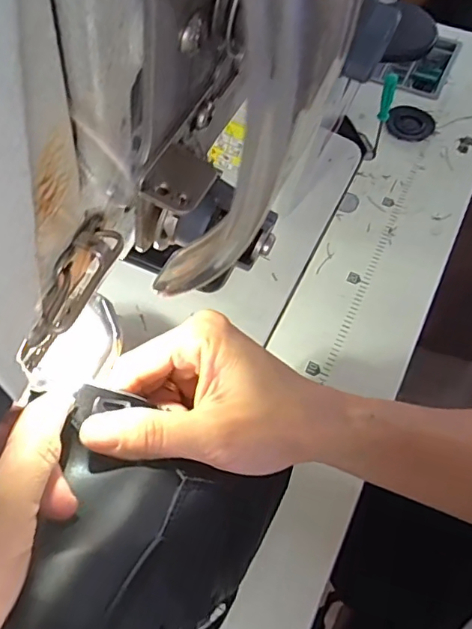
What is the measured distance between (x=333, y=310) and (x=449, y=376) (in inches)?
33.07

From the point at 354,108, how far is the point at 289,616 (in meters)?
0.496

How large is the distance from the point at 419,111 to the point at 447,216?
14.7 cm

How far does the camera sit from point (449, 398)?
1188 mm

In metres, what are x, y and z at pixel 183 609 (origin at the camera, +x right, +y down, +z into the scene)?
(-0.026, 0.145, 0.272)

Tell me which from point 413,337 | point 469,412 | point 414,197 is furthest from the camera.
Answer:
point 414,197

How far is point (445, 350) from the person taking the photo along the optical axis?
1.285 metres

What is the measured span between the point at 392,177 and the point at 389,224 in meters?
0.060

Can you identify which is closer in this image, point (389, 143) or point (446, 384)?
point (389, 143)

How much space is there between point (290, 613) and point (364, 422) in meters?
0.180

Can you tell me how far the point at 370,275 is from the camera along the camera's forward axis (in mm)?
501

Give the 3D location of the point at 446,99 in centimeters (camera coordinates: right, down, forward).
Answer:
(24.0, -24.6, 60.9)

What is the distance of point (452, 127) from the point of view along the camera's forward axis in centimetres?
58.4

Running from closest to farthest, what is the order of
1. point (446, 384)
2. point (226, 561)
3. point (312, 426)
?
point (312, 426)
point (226, 561)
point (446, 384)

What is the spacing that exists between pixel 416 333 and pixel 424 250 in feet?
0.296

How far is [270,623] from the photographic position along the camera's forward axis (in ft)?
1.237

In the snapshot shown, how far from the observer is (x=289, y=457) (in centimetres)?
26.3

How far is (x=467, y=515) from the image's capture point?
0.362 metres

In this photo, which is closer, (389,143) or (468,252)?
(389,143)

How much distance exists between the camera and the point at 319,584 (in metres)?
0.388

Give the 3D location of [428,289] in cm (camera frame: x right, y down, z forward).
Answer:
(17.2, -2.4, 49.2)

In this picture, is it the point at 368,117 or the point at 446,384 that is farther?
the point at 446,384

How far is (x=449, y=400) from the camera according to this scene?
3.896 ft
